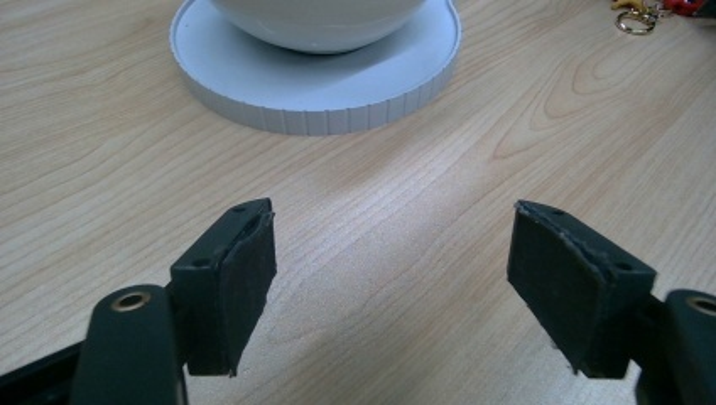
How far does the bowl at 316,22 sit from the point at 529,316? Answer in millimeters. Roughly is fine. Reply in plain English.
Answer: Best guess: 149 mm.
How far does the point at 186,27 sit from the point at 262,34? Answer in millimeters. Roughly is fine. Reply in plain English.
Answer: Best guess: 65 mm.
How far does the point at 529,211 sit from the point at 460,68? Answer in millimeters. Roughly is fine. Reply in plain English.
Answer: Best guess: 150 mm.
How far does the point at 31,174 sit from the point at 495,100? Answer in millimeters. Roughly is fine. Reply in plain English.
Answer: Best guess: 228 mm.
